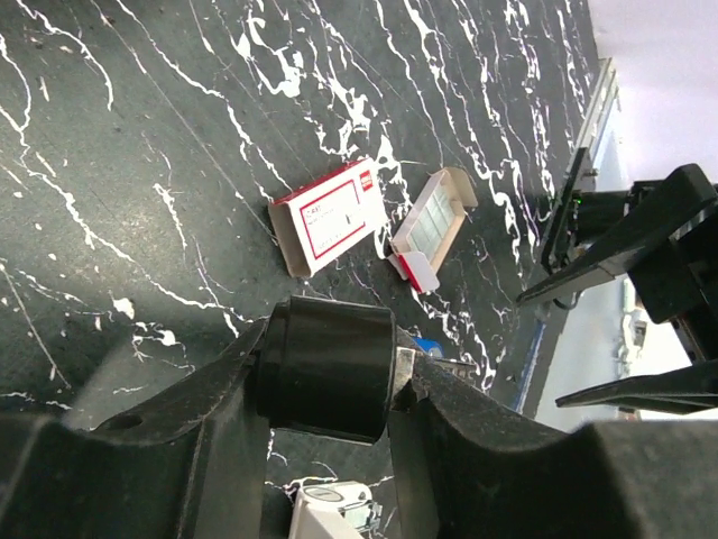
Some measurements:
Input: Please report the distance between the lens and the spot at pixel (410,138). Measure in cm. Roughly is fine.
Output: 32 cm from the camera.
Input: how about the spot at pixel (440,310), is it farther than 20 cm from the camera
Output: Yes.
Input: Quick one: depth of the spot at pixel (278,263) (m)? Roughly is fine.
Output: Close to 0.23 m.
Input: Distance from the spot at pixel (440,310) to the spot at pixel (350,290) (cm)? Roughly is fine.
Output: Around 11 cm, point to point.
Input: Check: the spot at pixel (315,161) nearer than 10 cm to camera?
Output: No.
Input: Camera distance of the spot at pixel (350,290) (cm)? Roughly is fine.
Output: Estimated at 28 cm.
